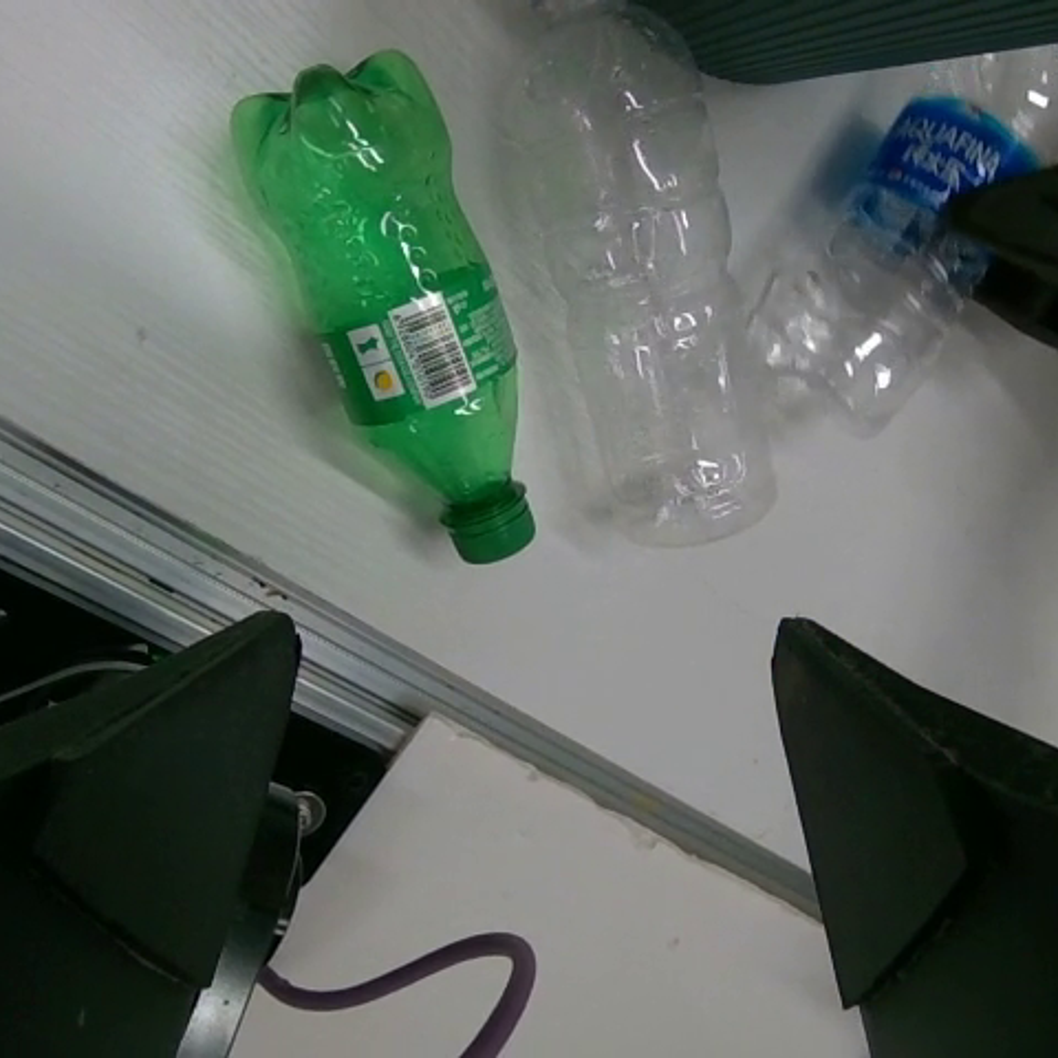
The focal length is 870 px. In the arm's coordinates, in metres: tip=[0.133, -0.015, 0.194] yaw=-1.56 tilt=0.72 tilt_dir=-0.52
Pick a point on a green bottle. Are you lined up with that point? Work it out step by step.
Green bottle: at (344, 159)
Going straight down, the gripper lands at: (339, 451)
Error right in the image ~ -0.002 m
Error up in the image ~ 0.092 m
Image right, in the arm's axes = (cos(yaw), sin(yaw)) = (cos(-1.56), sin(-1.56)) = (0.011, -1.000)
Image up, in the arm's axes = (-sin(yaw), cos(yaw)) = (1.000, 0.011)
Move = error right * image right + error up * image up = -0.002 * (0.011, -1.000) + 0.092 * (1.000, 0.011) = (0.092, 0.003) m
Goal = tip + move = (0.133, -0.015) + (0.092, 0.003) = (0.225, -0.012) m
Length of the move = sqrt(0.092**2 + 0.003**2) = 0.092 m
Lined up (within 0.02 m)? 0.092 >= 0.02, so no
